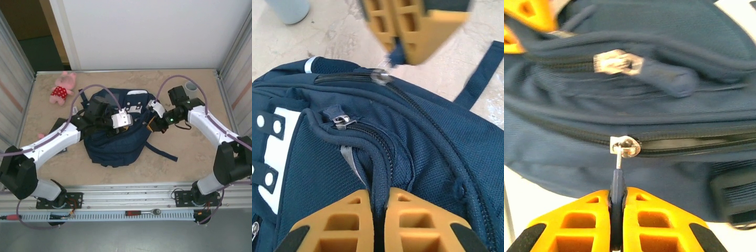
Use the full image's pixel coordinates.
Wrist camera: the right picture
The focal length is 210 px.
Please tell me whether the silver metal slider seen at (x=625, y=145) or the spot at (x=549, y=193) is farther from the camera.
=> spot at (x=549, y=193)
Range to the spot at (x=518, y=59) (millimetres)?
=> 112
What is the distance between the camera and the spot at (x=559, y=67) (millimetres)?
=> 99
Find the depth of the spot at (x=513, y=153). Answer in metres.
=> 0.123
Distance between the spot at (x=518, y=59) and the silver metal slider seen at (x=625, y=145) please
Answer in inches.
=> 3.1
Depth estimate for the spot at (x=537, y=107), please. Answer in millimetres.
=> 107
